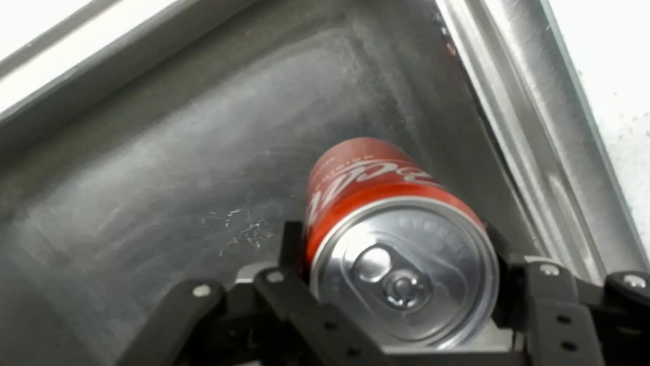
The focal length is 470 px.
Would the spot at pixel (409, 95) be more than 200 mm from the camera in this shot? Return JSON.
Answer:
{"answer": true}
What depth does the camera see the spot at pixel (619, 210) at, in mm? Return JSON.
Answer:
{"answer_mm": 280}
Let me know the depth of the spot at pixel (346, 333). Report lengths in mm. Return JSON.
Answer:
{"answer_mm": 94}
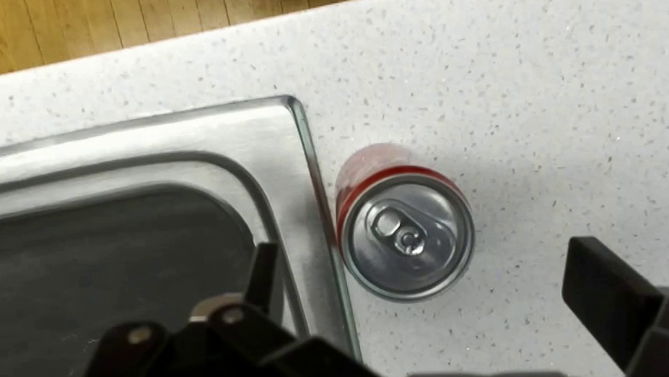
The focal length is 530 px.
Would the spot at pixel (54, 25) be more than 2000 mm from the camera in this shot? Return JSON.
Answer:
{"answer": false}
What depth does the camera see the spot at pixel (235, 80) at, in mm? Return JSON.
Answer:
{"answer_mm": 299}
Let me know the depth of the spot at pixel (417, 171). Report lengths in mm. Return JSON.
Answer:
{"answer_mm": 209}
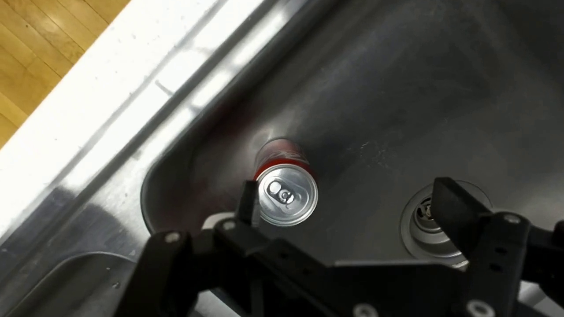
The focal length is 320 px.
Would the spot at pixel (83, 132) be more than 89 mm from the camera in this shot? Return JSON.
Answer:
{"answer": true}
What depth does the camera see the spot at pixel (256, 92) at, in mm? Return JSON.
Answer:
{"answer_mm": 344}
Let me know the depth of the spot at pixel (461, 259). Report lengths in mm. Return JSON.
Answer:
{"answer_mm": 411}
